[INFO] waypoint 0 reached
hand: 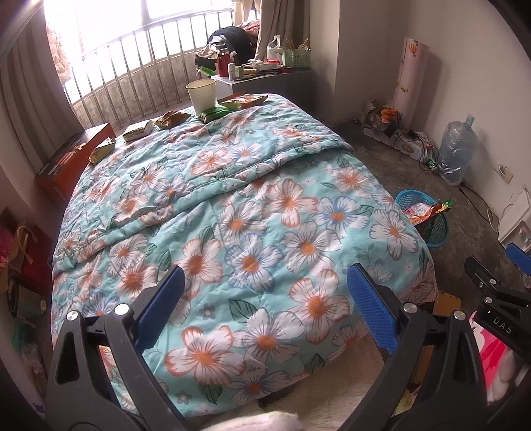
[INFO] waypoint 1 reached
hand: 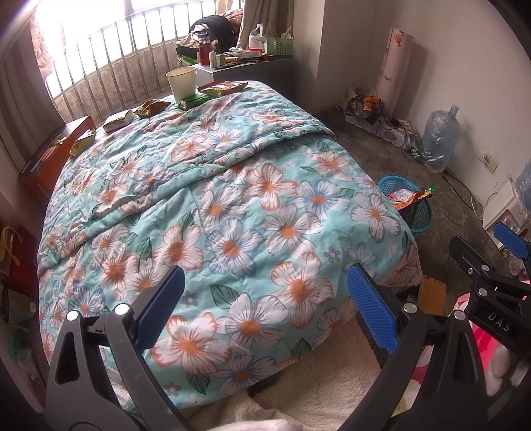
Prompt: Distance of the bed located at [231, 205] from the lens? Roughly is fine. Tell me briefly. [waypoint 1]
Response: The bed located at [231, 205] sits 0.25 meters from the camera.

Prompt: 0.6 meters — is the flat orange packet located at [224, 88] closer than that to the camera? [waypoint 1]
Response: yes

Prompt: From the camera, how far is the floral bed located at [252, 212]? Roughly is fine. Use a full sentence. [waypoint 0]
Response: The floral bed located at [252, 212] appears at a camera distance of 0.26 meters.

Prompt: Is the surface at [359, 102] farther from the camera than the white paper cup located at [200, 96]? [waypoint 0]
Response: yes

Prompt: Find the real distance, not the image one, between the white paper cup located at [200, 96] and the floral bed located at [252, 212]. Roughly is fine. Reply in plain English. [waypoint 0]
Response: Straight-line distance, the white paper cup located at [200, 96] to the floral bed located at [252, 212]: 0.33 meters.

